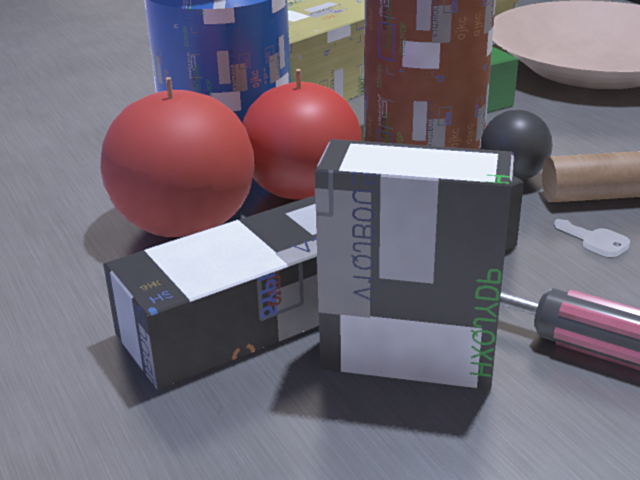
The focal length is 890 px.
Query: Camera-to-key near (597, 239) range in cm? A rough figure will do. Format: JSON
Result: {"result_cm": 44}
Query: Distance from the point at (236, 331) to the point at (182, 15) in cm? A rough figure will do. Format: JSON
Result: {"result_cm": 20}
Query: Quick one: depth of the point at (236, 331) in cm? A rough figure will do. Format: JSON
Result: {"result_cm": 37}
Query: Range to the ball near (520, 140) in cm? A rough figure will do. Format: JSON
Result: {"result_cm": 48}
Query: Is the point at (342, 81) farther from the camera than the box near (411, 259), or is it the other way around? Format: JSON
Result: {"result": "point at (342, 81)"}
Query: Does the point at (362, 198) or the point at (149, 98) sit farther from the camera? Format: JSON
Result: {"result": "point at (149, 98)"}
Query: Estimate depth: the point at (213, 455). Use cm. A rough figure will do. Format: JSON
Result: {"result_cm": 33}
